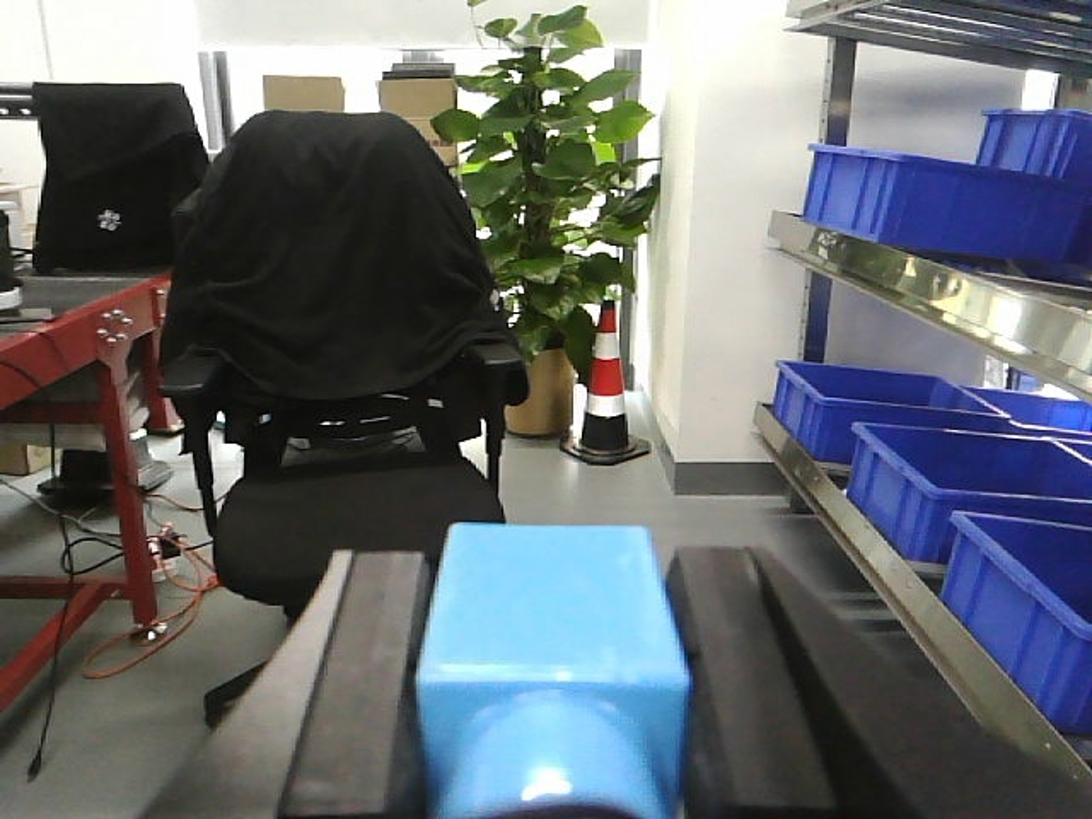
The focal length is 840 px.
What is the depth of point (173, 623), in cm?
196.0
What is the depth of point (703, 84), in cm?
218.6
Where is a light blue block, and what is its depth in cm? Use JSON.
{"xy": [555, 681], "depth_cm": 8.3}
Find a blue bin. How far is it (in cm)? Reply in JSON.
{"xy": [1017, 584], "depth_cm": 119.5}
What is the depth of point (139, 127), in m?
1.884
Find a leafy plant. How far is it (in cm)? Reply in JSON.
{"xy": [555, 197], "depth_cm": 269.0}
